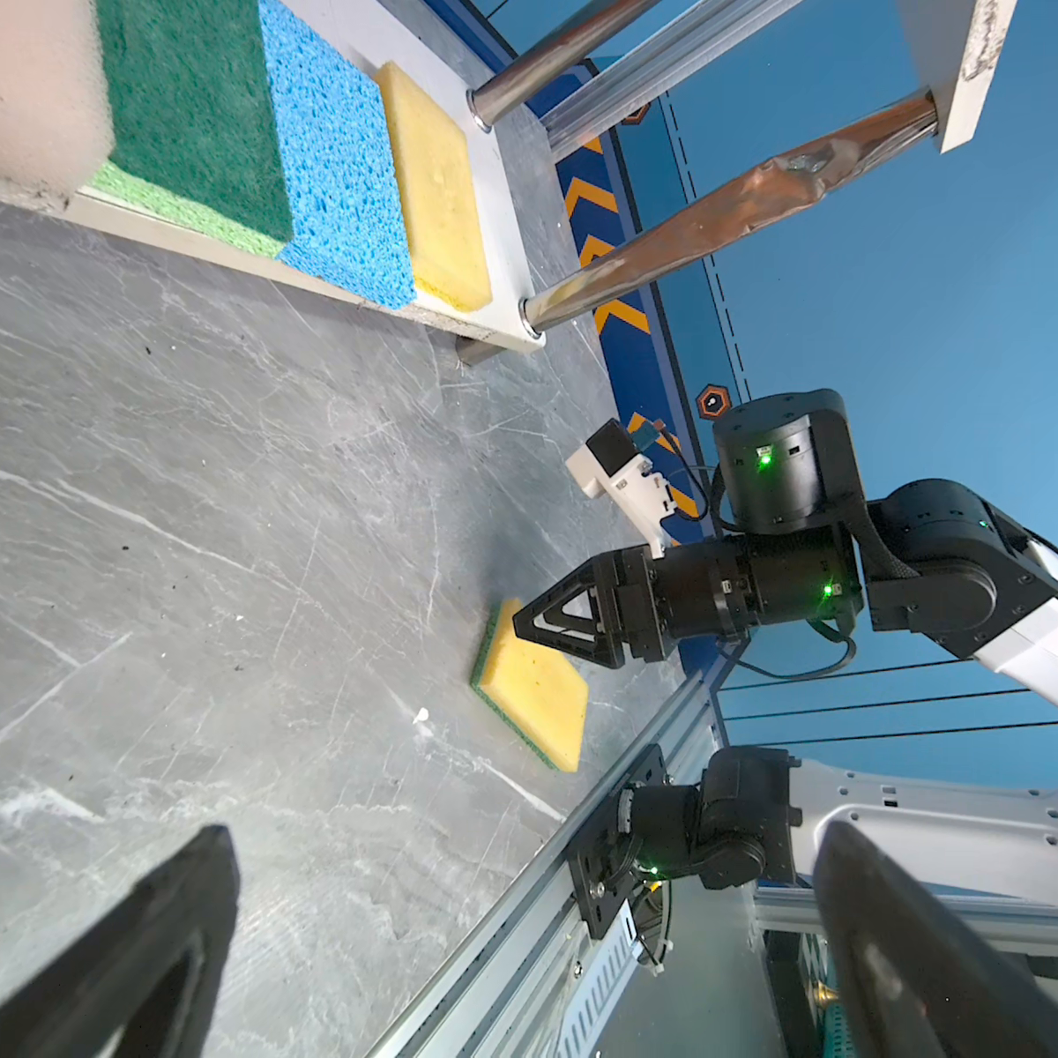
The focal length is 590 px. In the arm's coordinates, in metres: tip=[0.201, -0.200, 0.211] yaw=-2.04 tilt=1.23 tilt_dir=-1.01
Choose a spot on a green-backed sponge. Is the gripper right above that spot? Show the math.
Green-backed sponge: pixel (195, 160)
Where the gripper would land: (11, 860)
Gap right in the picture ≈ -0.043 m (as if seen from straight overhead; perspective puts the point's pixel right of the landing spot)
Gap up in the picture ≈ 0.207 m
Picture right, in the arm's axes = (cos(yaw), sin(yaw)) = (cos(-2.04), sin(-2.04)) = (-0.452, -0.892)
Picture up, in the arm's axes = (-sin(yaw), cos(yaw)) = (0.892, -0.452)
Move = gap right × picture right + gap up × picture up = -0.043 × (-0.452, -0.892) + 0.207 × (0.892, -0.452) = (0.204, -0.055) m
Goal = tip + move = (0.201, -0.200) + (0.204, -0.055) = (0.405, -0.255) m
Length of the move = √(0.204² + (-0.055)²) = 0.211 m
Lined up (within 0.02 m)? 0.211 ≥ 0.02, so no
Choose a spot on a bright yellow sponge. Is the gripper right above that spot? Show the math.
Bright yellow sponge: pixel (430, 145)
Where the gripper would land: (11, 860)
Gap right in the picture ≈ 0.060 m
Gap up in the picture ≈ 0.348 m
Picture right, in the arm's axes = (cos(yaw), sin(yaw)) = (cos(-2.04), sin(-2.04)) = (-0.452, -0.892)
Picture up, in the arm's axes = (-sin(yaw), cos(yaw)) = (0.892, -0.452)
Move = gap right × picture right + gap up × picture up = 0.060 × (-0.452, -0.892) + 0.348 × (0.892, -0.452) = (0.283, -0.211) m
Goal = tip + move = (0.201, -0.200) + (0.283, -0.211) = (0.484, -0.411) m
Length of the move = √(0.283² + (-0.211)²) = 0.353 m
Lined up (within 0.02 m)? 0.353 ≥ 0.02, so no
